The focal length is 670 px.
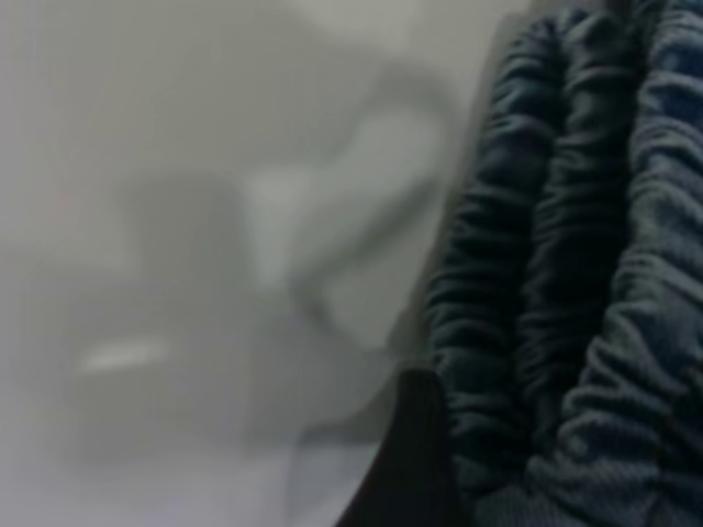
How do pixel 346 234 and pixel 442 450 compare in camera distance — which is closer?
pixel 442 450

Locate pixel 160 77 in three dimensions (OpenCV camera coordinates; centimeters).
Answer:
(-3.6, -3.5, 12.4)

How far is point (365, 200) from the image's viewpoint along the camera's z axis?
14.5 cm

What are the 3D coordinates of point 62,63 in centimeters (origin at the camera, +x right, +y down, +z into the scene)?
(-5.1, -3.6, 11.6)

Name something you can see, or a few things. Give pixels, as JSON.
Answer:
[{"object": "waistband", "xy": [571, 275]}]

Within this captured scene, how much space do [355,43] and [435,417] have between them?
0.261 ft

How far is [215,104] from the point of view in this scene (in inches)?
5.08

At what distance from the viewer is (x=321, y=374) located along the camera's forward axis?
144mm

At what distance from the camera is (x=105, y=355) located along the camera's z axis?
12.4cm

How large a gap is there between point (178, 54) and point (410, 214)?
0.06m

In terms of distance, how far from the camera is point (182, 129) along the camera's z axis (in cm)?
12.7

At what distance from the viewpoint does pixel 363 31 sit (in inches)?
5.54

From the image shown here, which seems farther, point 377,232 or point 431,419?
point 377,232

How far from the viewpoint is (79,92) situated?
11.8 cm

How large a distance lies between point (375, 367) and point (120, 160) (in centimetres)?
6.8

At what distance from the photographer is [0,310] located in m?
0.12
